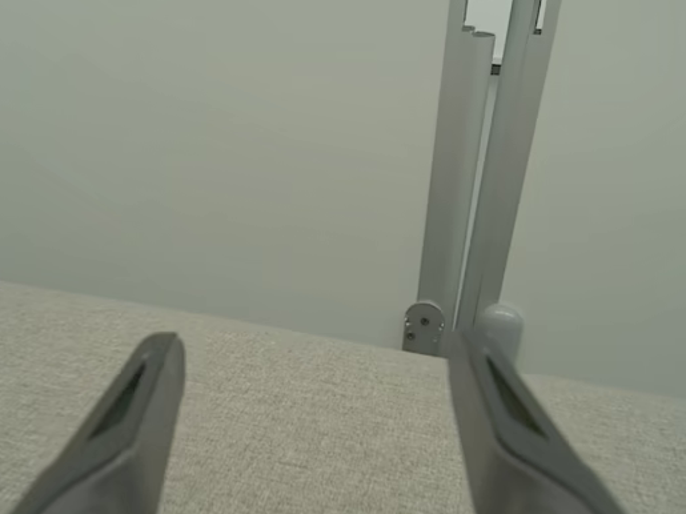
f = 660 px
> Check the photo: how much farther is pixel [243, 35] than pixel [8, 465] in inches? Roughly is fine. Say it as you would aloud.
Thirteen inches
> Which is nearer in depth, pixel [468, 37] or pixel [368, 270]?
Pixel [468, 37]
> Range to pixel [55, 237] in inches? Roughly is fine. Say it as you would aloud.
Twenty-seven inches
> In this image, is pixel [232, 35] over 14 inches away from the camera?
Yes
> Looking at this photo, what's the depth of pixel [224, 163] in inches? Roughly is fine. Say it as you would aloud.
Twenty-three inches
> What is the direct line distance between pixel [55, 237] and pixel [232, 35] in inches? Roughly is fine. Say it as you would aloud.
Twelve inches
